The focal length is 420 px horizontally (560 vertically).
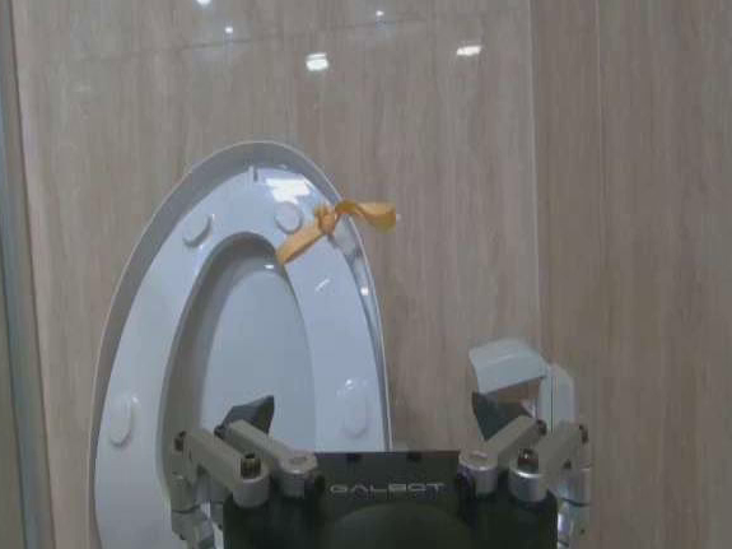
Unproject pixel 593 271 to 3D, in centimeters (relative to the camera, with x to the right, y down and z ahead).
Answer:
(31.4, -0.3, 56.4)

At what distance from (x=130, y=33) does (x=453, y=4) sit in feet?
2.159

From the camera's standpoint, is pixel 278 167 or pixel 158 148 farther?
pixel 158 148

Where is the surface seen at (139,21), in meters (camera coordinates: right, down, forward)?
(-0.467, -0.391, 0.824)

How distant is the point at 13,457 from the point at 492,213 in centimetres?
104.6

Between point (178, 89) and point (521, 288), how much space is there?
0.748m

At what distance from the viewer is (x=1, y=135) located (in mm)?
814

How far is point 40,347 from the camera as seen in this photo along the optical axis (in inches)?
32.96

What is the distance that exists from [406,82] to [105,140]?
63.4cm

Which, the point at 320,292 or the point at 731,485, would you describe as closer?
the point at 731,485

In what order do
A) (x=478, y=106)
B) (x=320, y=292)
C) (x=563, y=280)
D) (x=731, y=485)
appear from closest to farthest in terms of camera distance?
(x=731, y=485), (x=320, y=292), (x=563, y=280), (x=478, y=106)

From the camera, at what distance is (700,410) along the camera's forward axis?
1.208 feet

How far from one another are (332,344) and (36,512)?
0.786m

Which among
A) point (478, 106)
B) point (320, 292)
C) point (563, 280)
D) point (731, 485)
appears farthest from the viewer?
point (478, 106)

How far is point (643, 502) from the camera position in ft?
1.496

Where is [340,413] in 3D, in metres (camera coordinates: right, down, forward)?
(-0.030, 0.119, 0.467)

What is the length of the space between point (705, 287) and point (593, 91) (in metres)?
0.274

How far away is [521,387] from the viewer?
0.684 meters

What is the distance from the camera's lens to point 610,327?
1.714 feet

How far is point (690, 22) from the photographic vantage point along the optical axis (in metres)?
0.372

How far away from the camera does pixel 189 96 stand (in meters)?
0.828

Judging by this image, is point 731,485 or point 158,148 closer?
point 731,485

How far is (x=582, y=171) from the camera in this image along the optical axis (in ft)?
1.940
